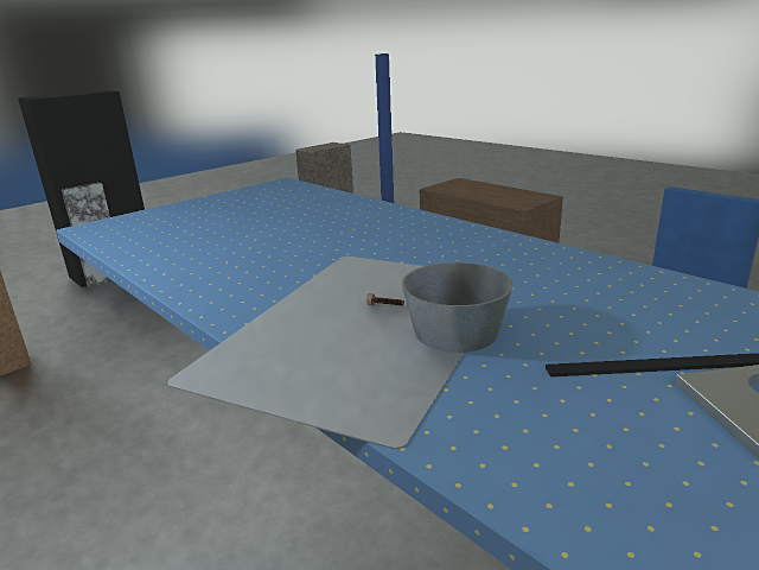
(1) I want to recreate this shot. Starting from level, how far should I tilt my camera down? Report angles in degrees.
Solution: 24 deg.
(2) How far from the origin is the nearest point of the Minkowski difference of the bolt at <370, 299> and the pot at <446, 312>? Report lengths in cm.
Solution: 3.6 cm.
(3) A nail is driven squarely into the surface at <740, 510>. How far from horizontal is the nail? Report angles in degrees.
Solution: 90 deg.
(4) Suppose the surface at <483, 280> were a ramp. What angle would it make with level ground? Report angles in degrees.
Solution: 78 deg.
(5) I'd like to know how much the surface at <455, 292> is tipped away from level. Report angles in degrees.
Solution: 77 deg.
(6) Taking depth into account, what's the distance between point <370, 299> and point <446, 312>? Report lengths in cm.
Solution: 16.0 cm.
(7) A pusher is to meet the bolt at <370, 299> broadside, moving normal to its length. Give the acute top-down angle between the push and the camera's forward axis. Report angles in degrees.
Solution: 19 deg.
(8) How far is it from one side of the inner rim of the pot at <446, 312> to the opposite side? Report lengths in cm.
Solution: 11.8 cm.
